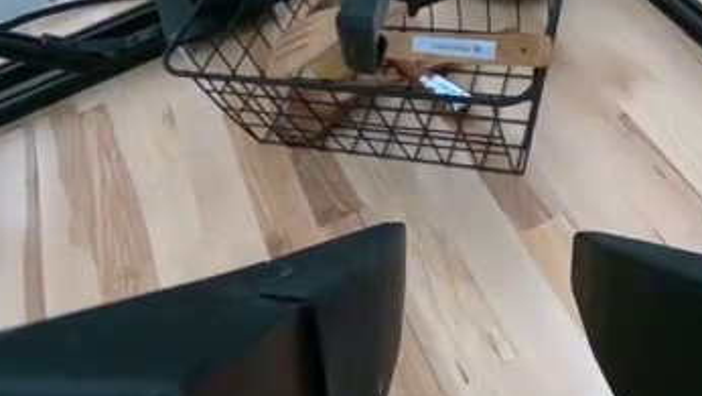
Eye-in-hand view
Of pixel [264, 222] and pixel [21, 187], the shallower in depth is pixel [264, 222].
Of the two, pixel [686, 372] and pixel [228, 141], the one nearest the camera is pixel [686, 372].
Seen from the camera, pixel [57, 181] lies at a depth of 0.646 m.
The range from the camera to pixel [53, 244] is 0.602 m.
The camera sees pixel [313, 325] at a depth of 0.063 m.
